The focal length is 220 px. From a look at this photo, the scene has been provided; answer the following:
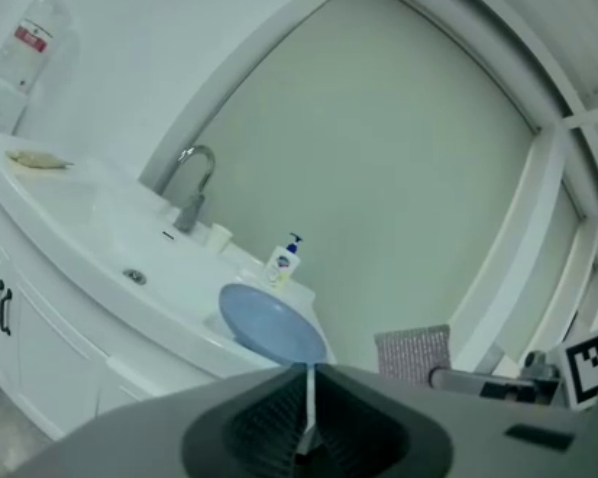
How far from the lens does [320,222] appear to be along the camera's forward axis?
0.911 metres

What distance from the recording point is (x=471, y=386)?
144mm

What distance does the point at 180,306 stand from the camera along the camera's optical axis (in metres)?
0.532

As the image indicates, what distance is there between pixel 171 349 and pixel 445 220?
1175 millimetres

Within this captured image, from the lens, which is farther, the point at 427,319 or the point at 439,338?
the point at 427,319

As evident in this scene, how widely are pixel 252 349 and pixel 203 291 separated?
0.373 m

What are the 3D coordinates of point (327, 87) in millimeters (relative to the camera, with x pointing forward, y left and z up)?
(889, -122, 689)

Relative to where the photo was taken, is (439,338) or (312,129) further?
(312,129)

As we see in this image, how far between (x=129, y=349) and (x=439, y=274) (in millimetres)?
1204

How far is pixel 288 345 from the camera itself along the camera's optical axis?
1.349ft

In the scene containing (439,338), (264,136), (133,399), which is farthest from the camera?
(264,136)

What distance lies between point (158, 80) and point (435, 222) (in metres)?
1.346

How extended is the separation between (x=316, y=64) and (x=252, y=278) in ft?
3.236

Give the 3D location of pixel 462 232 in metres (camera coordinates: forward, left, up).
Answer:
(0.975, -0.854, 0.048)

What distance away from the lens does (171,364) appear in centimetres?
26.5

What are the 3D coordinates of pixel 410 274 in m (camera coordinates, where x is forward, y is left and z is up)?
(0.959, -0.533, -0.165)

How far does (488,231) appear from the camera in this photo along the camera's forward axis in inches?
39.11

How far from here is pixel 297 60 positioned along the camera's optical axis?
0.872m

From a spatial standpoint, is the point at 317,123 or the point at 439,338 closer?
the point at 439,338

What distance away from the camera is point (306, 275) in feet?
3.014

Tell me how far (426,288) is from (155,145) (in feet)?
4.339

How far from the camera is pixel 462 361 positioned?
0.856 m

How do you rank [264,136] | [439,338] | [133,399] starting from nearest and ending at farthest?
[439,338], [133,399], [264,136]
